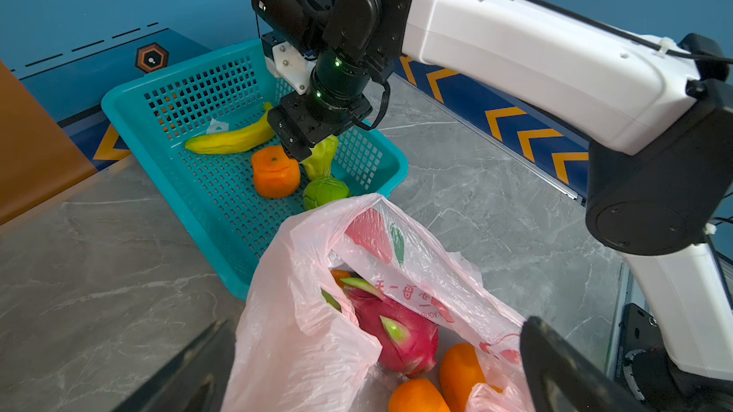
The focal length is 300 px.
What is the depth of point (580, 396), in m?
0.070
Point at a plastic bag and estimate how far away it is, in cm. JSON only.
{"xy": [305, 370], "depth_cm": 21.3}
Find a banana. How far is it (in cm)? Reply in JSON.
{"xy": [237, 141], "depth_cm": 48.0}
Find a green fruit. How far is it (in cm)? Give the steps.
Position in the image: (325, 189)
Endpoints: (303, 196), (344, 183)
Size in pixels = sqrt((344 - 303)^2 + (196 - 183)^2) = 43 px
Real size ≈ 5.9 cm
Distance from the camera = focal length * real size / size in pixels = 300 * 5.9 / 43 = 41.2 cm
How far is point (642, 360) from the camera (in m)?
0.396
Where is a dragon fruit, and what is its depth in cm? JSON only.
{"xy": [408, 333], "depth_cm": 31.1}
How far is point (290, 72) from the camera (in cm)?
35.4
